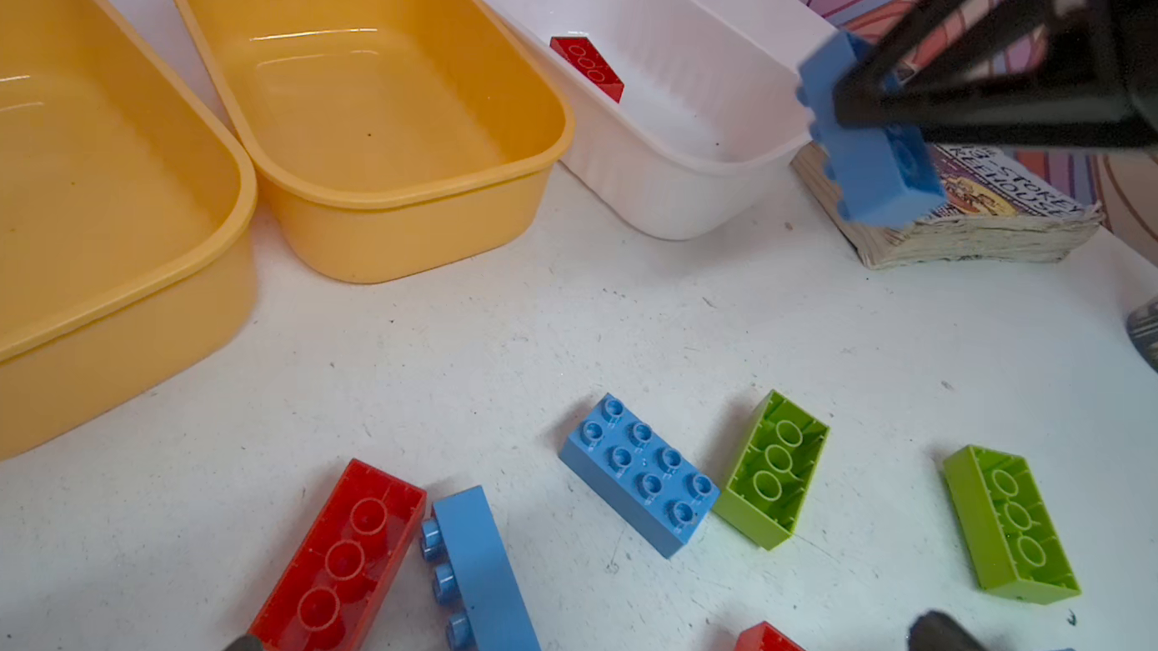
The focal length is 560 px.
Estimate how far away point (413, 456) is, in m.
0.244
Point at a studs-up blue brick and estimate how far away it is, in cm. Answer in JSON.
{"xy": [634, 469], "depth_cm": 24.2}
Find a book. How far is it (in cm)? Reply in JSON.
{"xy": [1006, 216], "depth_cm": 38.5}
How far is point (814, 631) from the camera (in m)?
0.238
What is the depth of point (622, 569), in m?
0.236
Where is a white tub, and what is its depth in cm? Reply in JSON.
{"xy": [673, 153], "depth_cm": 29.8}
